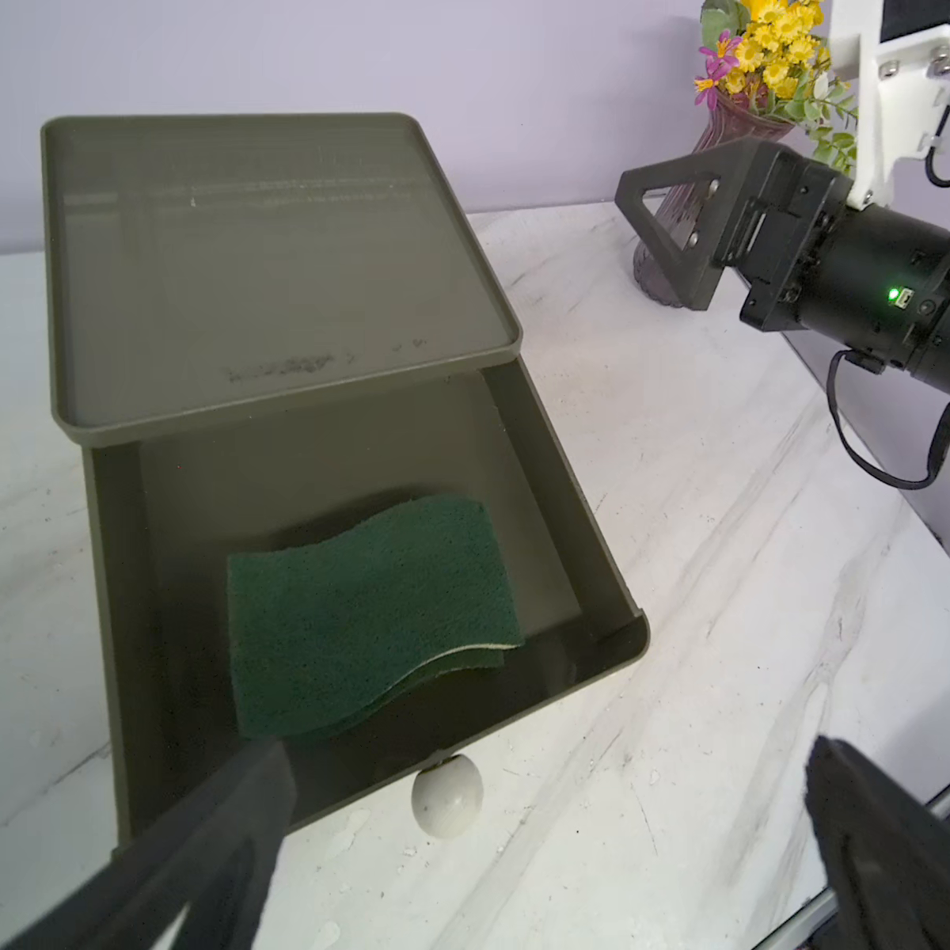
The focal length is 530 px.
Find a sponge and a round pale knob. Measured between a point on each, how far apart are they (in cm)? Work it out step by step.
Sponge: pixel (380, 608), depth ≈ 22.0 cm
Round pale knob: pixel (449, 786), depth ≈ 20.8 cm
Difference across the image ≈ 6.9 cm
Depth difference = 22.0 − 20.8 = 1.2 cm
Total distance = √(difference across the image² + depth difference²) = √(6.9² + 1.2²) = 7.0 cm
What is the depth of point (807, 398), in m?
0.634
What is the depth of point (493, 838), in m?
0.352
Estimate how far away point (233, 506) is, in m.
0.269
